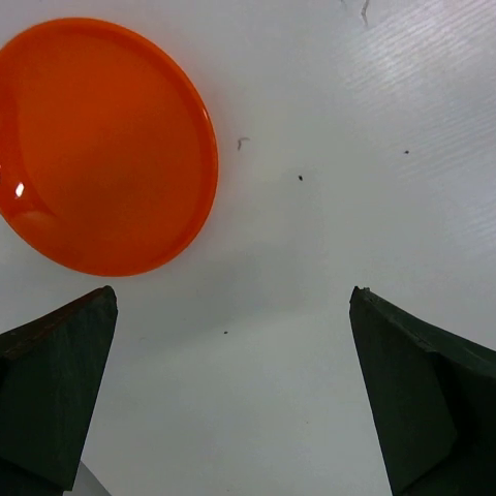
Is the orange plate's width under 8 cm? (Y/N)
N
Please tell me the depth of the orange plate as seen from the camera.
The camera is 24.2 cm from the orange plate.
